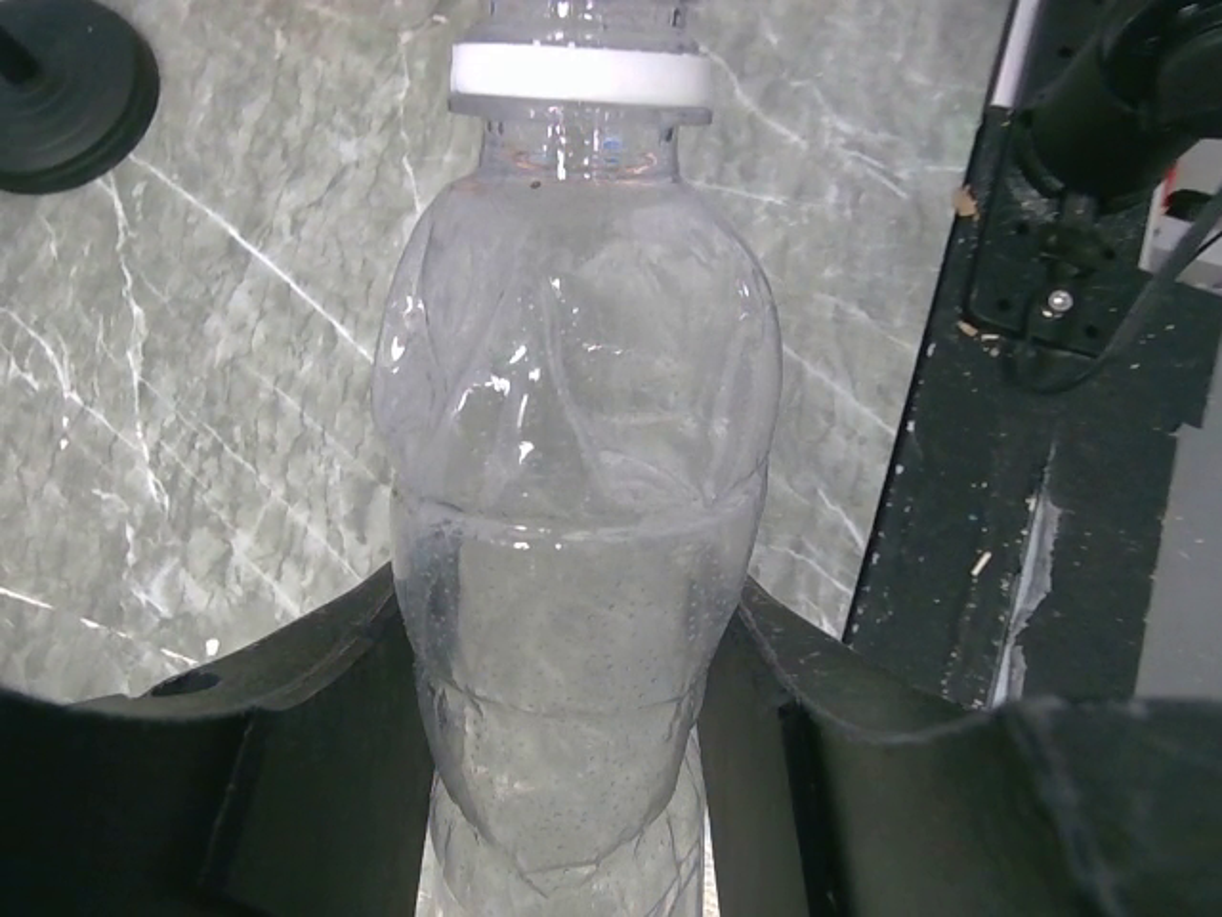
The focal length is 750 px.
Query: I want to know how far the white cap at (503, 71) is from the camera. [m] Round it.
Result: about 0.08 m
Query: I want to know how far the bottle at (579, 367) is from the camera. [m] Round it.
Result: about 0.08 m
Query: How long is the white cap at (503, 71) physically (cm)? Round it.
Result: about 3 cm
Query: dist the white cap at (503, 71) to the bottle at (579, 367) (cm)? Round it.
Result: about 3 cm
